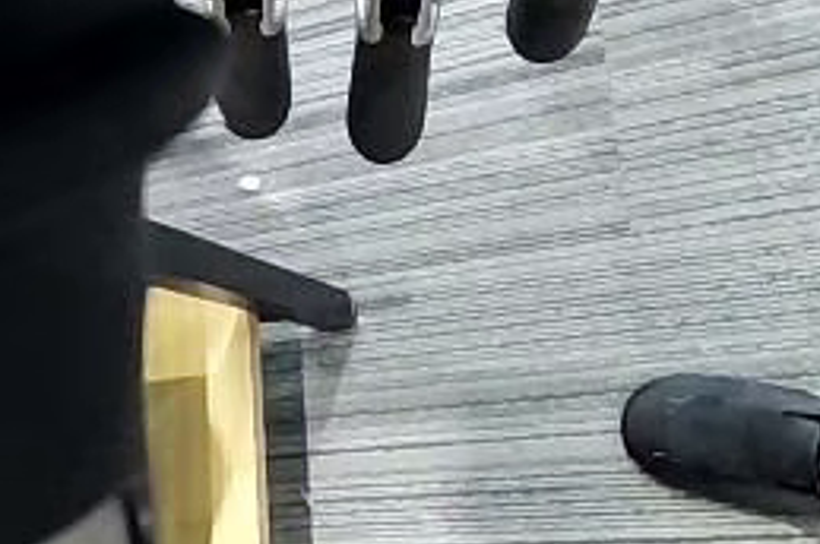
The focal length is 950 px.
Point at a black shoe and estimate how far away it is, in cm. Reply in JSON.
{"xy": [748, 444], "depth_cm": 49.9}
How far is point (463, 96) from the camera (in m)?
0.629
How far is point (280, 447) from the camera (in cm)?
63.1
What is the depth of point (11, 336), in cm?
5.2
